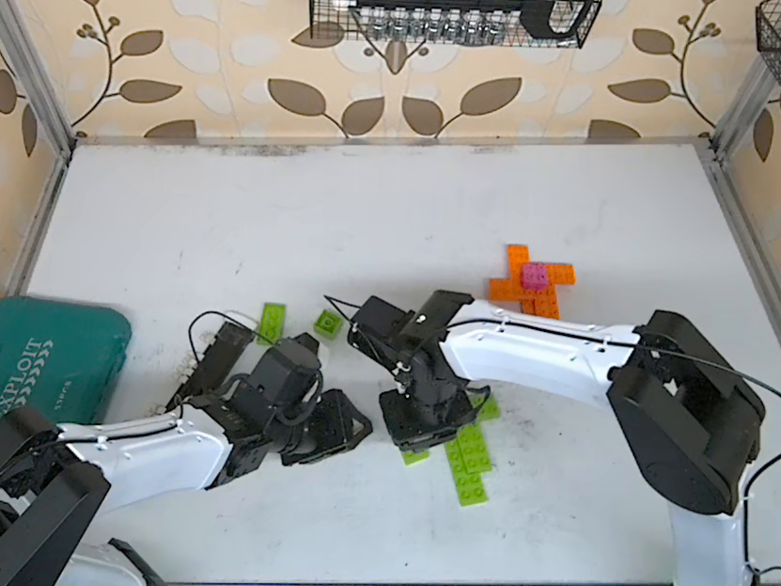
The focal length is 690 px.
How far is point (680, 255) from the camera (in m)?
1.079
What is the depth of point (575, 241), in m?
1.096
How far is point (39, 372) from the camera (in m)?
0.896
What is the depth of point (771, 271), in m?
1.112
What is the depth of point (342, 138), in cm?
126.1
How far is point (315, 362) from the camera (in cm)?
72.6
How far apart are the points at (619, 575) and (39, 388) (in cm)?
74.3
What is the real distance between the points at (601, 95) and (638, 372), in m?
0.763
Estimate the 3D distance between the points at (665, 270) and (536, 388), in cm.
56.0
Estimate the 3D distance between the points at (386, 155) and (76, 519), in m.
0.861
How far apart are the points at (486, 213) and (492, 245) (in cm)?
6.6
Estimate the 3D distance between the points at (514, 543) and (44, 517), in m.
0.579
